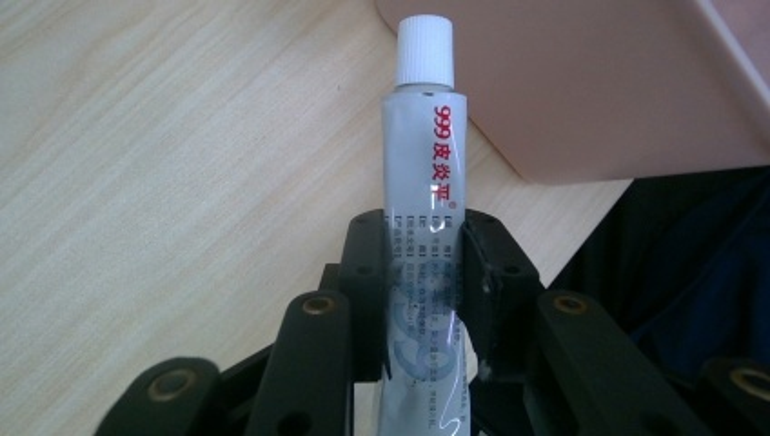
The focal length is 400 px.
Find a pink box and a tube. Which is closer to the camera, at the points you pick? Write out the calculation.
Pink box: at (582, 82), depth ~ 13.9 cm
Tube: at (422, 191), depth ~ 9.5 cm
Depths: 9.5 < 13.9
Answer: tube
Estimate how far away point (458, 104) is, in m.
0.094
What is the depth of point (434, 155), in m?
0.094
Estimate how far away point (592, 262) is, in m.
0.332
